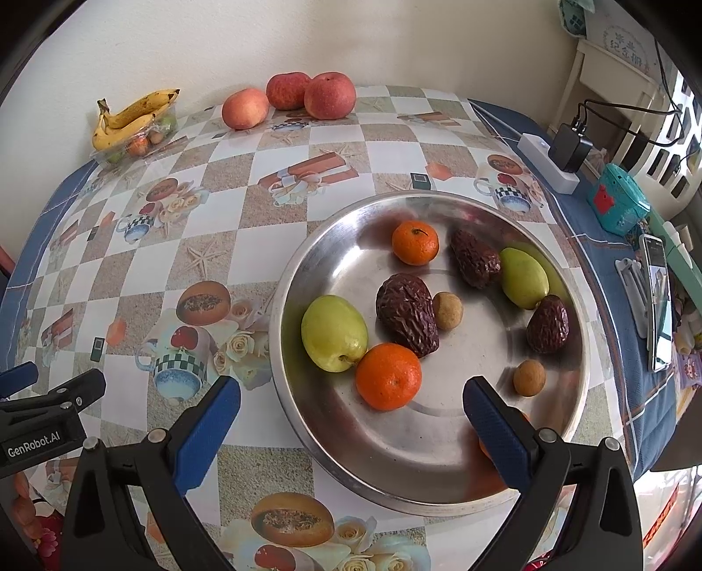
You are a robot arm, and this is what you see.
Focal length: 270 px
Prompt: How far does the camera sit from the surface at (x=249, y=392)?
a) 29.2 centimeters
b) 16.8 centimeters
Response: b)

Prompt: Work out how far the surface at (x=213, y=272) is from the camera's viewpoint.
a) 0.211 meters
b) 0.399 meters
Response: a)

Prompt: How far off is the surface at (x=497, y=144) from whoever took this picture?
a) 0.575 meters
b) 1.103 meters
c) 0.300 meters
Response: c)

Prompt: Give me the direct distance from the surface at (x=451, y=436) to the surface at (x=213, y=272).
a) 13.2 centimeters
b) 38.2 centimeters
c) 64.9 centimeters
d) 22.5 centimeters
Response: d)

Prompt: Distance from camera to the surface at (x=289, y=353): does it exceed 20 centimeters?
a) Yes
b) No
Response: b)

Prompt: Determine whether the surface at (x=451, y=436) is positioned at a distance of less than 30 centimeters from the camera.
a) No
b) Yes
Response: b)

